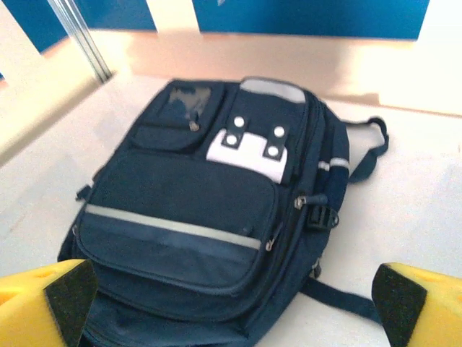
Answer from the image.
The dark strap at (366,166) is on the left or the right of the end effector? Right
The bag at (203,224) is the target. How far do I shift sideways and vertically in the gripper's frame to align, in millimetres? 33 mm to the left, 122 mm down
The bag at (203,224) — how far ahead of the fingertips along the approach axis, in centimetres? Around 19.0 cm
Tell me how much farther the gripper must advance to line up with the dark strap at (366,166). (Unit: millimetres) Around 333 mm
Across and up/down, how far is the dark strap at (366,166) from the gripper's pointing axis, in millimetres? 209 mm to the right, 117 mm down
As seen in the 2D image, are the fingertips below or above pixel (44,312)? Above
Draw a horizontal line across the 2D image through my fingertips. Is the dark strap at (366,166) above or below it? Above
